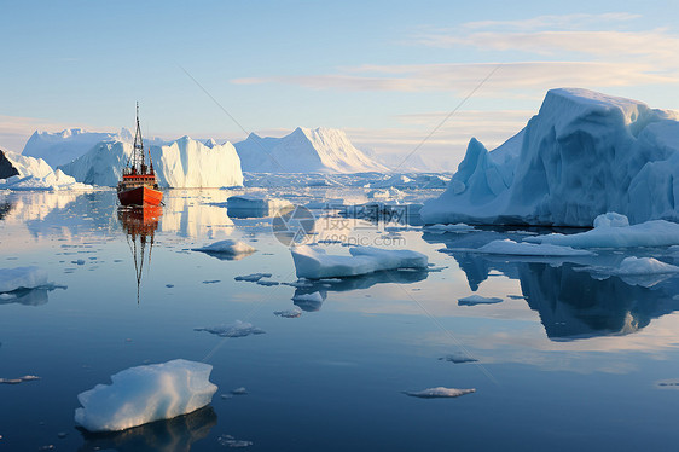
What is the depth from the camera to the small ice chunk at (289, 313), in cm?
869.9
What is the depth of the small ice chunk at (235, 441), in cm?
447.7
